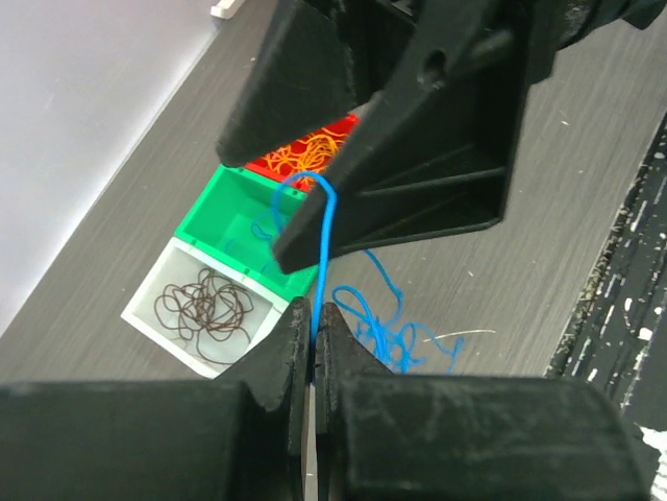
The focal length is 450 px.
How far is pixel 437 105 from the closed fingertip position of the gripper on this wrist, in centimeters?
7.3

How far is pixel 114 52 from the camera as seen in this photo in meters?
0.687

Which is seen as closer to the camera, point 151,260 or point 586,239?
point 586,239

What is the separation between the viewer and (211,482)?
0.105 feet

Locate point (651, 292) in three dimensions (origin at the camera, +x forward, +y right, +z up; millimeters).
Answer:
(486, 338, -45)

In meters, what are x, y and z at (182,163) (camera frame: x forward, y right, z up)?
(0.719, -0.244, 0.140)

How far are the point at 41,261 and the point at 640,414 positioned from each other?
2.736ft

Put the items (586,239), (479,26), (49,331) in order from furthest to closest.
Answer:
(49,331) → (586,239) → (479,26)

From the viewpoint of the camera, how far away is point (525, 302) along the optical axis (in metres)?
0.514

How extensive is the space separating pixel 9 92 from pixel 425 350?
637mm

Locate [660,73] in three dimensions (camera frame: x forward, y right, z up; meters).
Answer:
(0.574, 0.409, 0.221)

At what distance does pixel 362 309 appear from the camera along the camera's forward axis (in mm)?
557

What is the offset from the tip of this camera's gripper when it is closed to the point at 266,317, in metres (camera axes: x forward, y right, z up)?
(0.443, -0.081, -0.070)

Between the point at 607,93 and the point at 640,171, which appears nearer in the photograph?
the point at 640,171

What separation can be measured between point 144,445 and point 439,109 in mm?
121

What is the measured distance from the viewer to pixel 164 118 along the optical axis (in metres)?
0.767

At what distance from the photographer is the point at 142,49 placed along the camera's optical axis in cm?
72.5

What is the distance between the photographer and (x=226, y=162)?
199 mm

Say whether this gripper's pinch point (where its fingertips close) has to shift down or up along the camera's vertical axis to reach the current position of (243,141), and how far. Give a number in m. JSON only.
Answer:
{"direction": "up", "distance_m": 0.066}

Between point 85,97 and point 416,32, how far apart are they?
2.332 ft

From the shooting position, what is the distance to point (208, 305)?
59.9cm

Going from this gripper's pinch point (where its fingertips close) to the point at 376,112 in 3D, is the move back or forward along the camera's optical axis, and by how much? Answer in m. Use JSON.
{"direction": "back", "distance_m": 0.022}

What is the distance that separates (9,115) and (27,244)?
19.9 cm

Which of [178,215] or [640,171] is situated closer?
[640,171]

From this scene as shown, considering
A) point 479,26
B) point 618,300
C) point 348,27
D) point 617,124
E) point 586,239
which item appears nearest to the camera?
point 479,26

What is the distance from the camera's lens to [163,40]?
0.749 metres

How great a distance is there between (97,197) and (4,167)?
0.144m
